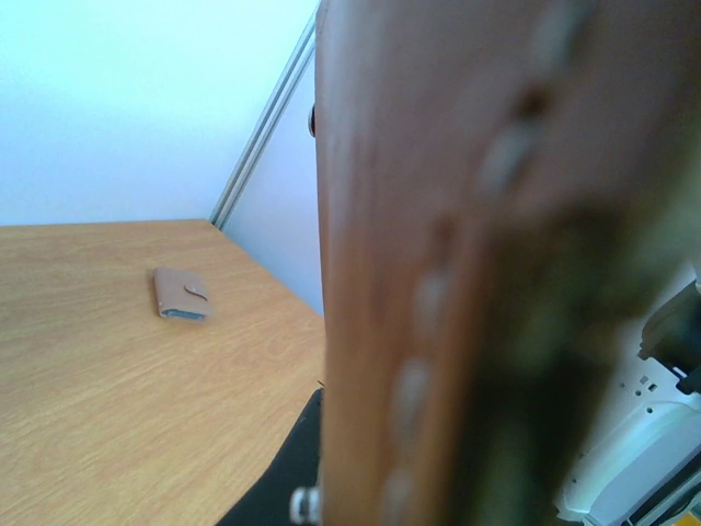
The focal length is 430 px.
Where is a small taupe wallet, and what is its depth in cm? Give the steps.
Position in the image: (181, 293)
Opposite edges: (157, 294), (207, 294)
Span in the image = 207 - 157 = 50 px
Actual span ≈ 7.7 cm
Distance from the camera = focal length * actual span / span in the image = 430 * 7.7 / 50 = 66.2 cm
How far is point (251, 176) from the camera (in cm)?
96.0
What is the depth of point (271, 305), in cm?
81.1
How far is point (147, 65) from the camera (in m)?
0.636
